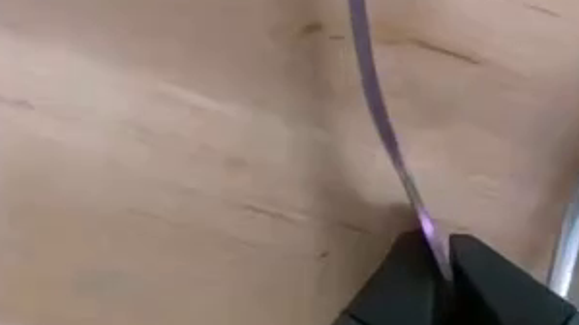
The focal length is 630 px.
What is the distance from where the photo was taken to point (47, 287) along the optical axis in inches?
4.37

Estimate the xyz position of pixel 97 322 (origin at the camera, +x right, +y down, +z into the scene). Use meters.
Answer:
(-0.031, 0.027, 0.112)

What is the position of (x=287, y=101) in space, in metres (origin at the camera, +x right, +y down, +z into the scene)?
(0.000, -0.010, 0.105)

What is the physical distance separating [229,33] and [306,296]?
1.82 inches

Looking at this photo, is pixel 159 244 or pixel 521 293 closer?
pixel 521 293

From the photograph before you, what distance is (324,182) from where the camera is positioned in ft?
0.351

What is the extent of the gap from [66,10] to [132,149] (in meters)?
0.024

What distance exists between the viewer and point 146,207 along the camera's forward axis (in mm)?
108

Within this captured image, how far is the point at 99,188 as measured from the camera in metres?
0.108

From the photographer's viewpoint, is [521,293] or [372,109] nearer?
[521,293]

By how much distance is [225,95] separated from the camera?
0.345 feet

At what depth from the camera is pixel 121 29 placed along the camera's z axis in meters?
0.104

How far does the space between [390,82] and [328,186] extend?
0.020 metres

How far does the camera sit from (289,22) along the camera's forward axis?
0.103 metres

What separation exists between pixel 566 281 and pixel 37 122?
3.56 inches

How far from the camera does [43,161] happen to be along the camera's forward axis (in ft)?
0.353

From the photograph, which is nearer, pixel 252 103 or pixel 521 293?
pixel 521 293

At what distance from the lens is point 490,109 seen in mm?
104

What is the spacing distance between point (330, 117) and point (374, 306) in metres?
0.039

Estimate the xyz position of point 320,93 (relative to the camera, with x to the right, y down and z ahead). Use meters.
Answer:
(0.005, -0.011, 0.105)

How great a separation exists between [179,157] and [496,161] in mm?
53
